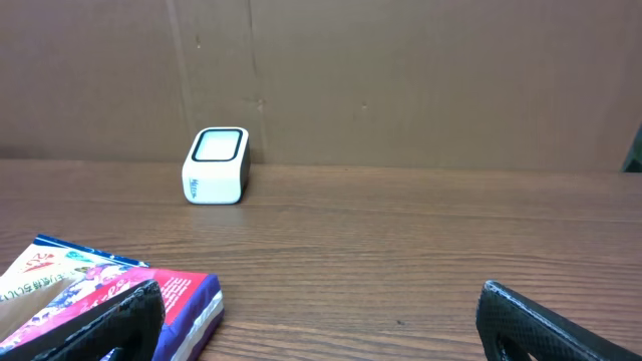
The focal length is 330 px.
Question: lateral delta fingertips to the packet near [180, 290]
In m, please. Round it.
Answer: Just about 0.12m left.

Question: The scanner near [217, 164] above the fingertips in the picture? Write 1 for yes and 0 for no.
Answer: 1.

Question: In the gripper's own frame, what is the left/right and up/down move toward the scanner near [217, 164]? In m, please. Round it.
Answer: Move the gripper 0.16m left and 0.11m down.

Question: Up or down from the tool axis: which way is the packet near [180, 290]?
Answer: Go down.

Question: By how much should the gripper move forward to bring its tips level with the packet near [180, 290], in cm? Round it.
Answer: 13cm.

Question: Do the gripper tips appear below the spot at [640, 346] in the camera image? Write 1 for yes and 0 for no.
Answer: 0.

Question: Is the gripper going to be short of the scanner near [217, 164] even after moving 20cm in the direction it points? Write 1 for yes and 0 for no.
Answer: 1

